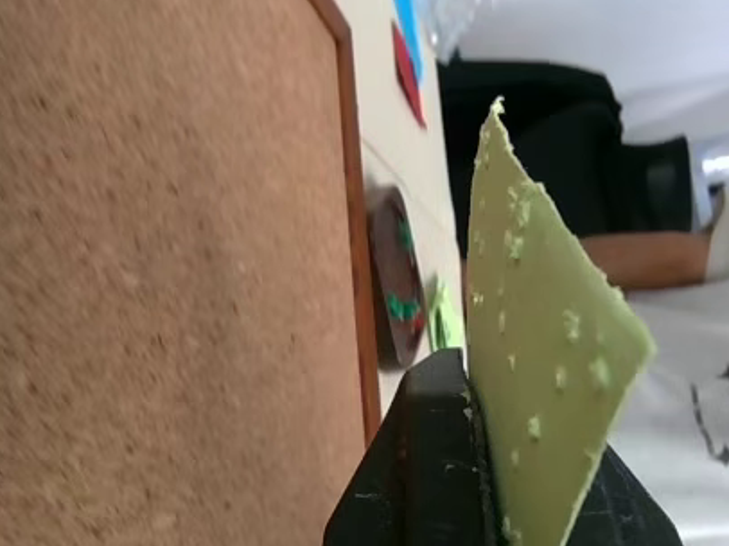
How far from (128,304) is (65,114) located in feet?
0.128

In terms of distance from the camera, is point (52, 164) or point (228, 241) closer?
point (52, 164)

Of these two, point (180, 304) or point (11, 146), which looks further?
point (180, 304)

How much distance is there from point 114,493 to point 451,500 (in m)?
0.095

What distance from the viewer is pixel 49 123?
0.443 ft

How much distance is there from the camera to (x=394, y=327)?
35.0 centimetres

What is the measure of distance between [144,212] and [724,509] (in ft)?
2.651

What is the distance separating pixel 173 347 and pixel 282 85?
0.406 feet

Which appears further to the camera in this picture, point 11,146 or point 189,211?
point 189,211

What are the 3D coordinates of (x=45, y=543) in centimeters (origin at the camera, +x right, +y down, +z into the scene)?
(-5.3, 4.6, 11.8)

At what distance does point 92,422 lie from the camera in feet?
0.437

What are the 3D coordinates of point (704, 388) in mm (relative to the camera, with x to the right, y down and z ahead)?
(391, 133, 783)

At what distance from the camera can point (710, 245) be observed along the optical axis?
2.830 ft

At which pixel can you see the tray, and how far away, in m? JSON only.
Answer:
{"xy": [394, 272], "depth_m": 0.367}

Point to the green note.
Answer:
(541, 370)

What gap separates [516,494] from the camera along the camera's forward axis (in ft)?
0.201

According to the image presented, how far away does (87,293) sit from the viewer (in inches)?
5.42

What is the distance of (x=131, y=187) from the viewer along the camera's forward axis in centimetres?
15.6

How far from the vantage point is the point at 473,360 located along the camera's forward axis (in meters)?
0.080
